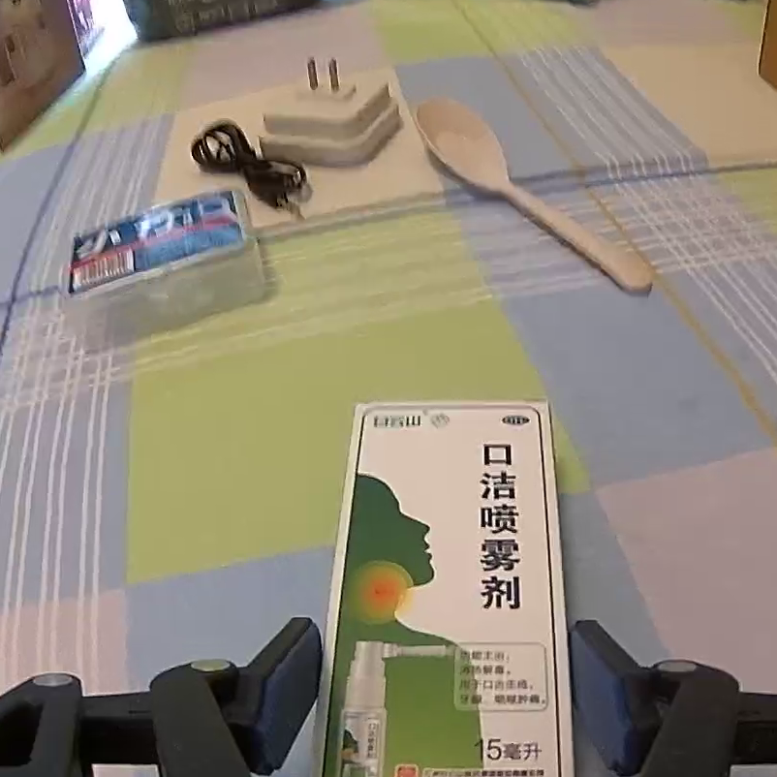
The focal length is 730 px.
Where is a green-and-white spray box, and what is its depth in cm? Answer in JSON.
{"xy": [448, 606], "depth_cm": 15.6}
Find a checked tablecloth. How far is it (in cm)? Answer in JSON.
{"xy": [230, 385], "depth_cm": 25.9}
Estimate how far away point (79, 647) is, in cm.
19.3
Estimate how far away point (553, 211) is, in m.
0.308
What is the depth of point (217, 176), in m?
0.352
